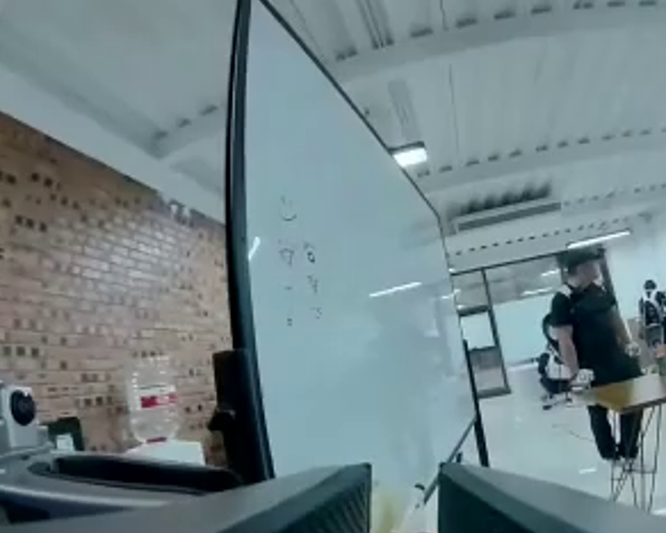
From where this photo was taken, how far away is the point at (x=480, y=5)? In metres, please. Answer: approx. 1.36 m
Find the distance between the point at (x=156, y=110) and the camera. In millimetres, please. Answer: approx. 1930 mm
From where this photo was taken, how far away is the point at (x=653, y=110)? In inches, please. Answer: approx. 74 in
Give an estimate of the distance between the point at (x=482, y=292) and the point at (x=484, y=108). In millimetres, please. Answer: approx. 2275 mm
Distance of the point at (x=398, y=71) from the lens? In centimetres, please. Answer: approx. 160 cm
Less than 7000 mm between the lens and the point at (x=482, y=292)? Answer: yes
